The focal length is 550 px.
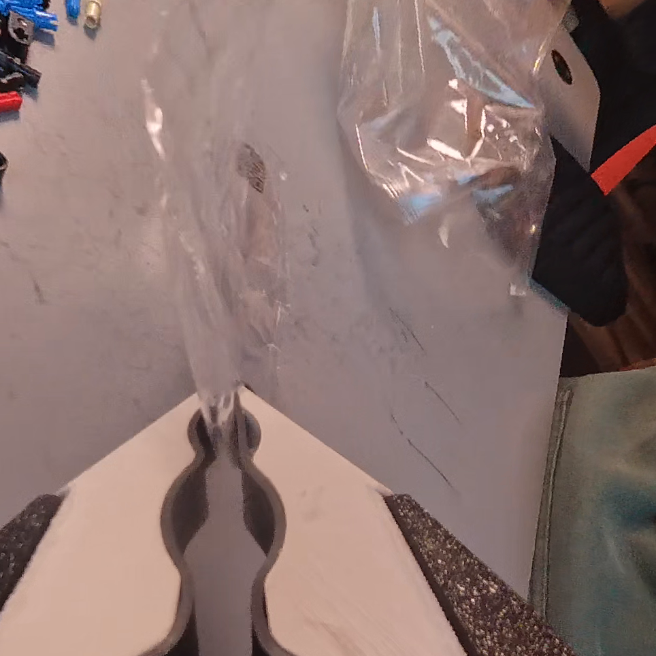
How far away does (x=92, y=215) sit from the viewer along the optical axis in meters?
0.19

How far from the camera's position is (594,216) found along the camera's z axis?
1.570 feet

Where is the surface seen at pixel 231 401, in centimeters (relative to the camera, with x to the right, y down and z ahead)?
(-2.3, 1.8, 12.5)

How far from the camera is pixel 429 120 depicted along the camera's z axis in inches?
13.84

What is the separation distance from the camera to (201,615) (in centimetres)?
15.4

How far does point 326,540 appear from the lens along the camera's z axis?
83 mm

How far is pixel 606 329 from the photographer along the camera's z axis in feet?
8.20

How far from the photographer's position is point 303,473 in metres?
0.10

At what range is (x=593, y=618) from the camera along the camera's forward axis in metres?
0.26

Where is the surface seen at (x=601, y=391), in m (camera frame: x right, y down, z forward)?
(0.166, 0.047, 0.379)

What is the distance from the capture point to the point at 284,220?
0.26m

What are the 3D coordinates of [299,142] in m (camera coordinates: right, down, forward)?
(-0.018, -0.083, 0.290)
